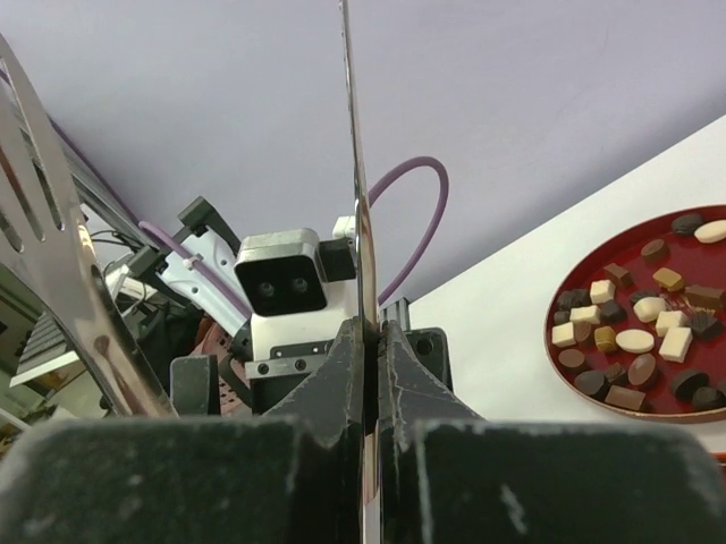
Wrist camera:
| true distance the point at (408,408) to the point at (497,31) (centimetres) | 76.4 |
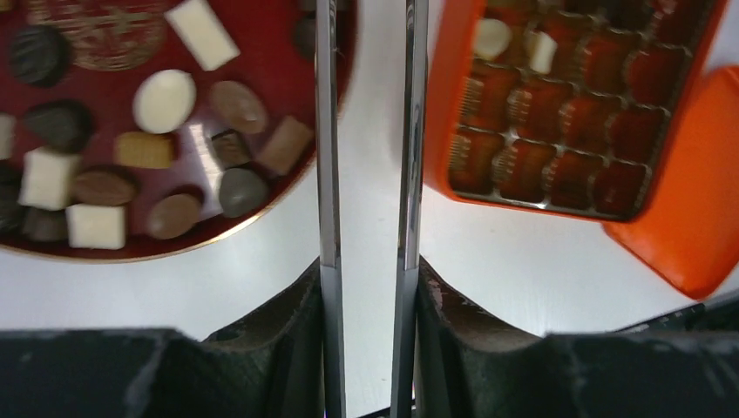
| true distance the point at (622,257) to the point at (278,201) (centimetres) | 34.0 |
